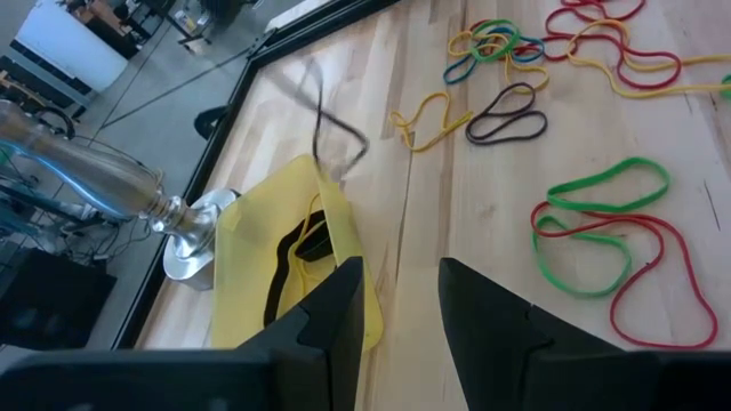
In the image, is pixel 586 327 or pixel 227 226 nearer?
pixel 586 327

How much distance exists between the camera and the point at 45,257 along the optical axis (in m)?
2.199

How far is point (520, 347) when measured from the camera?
0.060m

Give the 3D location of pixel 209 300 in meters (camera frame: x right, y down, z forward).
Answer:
(-0.185, 0.107, 0.428)

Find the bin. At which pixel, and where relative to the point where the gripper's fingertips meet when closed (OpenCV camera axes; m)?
(286, 257), offset (-0.095, 0.031, 0.269)

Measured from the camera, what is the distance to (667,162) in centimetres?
24.4

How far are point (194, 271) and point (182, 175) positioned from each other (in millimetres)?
2548

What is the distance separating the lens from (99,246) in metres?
2.851

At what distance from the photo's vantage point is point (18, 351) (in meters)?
2.387

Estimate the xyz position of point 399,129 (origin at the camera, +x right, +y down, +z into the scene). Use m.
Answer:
(0.033, -0.087, 0.404)

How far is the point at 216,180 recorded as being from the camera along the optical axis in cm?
56.9

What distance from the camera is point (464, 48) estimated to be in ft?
1.363

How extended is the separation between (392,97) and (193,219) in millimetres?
273

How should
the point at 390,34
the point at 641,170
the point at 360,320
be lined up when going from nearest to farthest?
the point at 360,320, the point at 641,170, the point at 390,34

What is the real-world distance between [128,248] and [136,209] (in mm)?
2666

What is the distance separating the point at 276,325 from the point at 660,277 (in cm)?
24.0

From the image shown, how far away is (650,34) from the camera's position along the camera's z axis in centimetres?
29.9

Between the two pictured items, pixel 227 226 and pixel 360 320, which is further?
pixel 227 226
